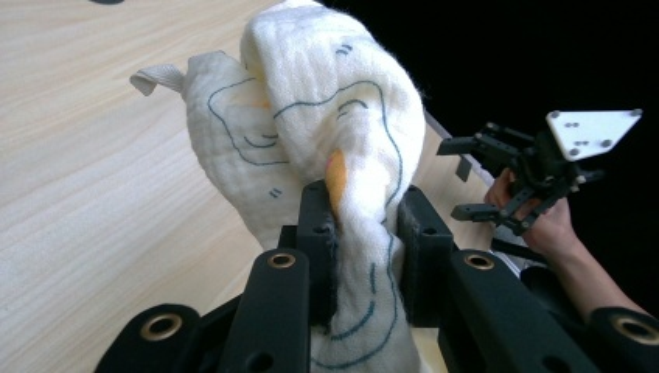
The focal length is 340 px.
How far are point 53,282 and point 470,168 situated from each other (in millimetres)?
506

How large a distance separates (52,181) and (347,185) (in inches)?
9.82

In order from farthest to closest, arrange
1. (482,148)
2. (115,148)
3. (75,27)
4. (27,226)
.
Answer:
(482,148)
(75,27)
(115,148)
(27,226)

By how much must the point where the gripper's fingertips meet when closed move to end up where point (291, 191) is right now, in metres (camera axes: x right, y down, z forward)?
(-0.023, -0.006, 0.008)

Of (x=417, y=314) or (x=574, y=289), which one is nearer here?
(x=417, y=314)

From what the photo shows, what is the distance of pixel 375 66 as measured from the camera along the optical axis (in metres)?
0.10

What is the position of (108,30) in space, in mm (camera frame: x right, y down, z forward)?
(-205, -145, 309)

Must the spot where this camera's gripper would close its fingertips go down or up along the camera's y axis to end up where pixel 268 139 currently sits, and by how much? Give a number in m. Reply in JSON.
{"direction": "up", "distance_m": 0.024}

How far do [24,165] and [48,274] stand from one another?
80mm

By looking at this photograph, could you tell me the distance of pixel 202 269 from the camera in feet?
0.86

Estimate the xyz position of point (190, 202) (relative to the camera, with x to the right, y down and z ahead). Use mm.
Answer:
(-115, 13, 279)

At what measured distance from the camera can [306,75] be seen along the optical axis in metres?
0.10

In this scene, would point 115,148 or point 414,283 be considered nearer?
point 414,283

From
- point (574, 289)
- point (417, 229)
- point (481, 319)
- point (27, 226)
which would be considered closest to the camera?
point (481, 319)

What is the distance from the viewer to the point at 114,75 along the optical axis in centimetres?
29.4

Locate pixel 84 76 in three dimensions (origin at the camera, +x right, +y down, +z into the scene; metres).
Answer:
(-0.204, -0.092, 0.279)

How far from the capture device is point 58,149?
0.807ft

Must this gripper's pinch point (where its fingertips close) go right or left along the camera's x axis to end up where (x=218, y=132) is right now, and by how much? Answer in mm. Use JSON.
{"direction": "left", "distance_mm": 49}

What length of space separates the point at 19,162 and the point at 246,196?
8.33 inches

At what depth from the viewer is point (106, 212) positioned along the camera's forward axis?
24.4 centimetres

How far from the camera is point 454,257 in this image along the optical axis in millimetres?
74

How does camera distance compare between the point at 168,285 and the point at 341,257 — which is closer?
the point at 341,257

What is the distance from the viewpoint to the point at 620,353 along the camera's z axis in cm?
5.2

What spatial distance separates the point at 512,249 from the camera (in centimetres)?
159.9

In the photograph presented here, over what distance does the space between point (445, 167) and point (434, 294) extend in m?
0.44

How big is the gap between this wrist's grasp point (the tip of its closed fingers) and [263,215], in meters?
0.04

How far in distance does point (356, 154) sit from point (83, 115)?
272 mm
